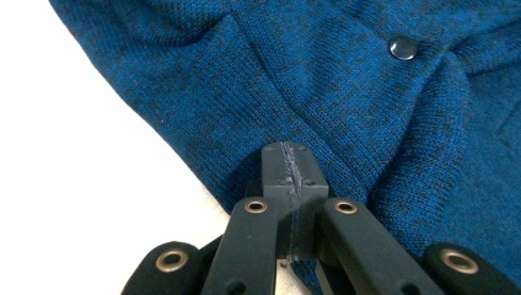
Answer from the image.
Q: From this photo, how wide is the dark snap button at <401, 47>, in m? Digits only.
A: 0.015
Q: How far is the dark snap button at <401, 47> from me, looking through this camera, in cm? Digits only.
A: 13.6
